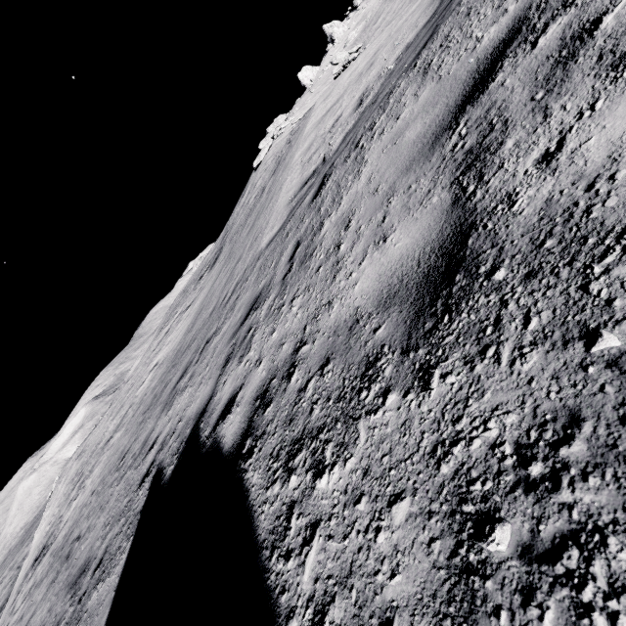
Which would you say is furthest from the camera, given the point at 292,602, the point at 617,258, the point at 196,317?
the point at 196,317

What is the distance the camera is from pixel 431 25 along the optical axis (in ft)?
16.6

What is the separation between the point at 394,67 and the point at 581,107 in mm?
7368

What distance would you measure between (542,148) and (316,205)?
3.50m

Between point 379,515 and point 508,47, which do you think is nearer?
point 379,515

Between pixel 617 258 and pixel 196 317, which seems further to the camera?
pixel 196 317

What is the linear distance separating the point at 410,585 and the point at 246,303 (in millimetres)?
5107

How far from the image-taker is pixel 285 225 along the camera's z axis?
6293 millimetres

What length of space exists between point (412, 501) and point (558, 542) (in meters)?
0.46

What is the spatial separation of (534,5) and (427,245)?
1888 millimetres

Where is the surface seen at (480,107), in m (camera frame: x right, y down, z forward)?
(1.13, -1.39, 2.11)

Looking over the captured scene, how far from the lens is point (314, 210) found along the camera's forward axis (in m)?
4.68

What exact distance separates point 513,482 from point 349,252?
219 centimetres

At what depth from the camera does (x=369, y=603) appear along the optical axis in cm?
106

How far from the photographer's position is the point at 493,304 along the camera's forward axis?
1279mm

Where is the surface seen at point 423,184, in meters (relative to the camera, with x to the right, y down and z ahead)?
(0.80, -0.94, 2.28)

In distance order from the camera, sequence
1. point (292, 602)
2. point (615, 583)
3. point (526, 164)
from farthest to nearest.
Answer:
point (526, 164), point (292, 602), point (615, 583)

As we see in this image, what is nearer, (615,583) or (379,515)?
(615,583)

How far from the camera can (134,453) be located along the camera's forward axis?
26.6 ft

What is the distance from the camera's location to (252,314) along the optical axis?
16.0ft

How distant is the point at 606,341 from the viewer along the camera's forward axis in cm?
89

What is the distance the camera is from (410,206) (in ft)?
7.48

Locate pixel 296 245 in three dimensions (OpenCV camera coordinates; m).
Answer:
(-0.24, -1.00, 4.59)
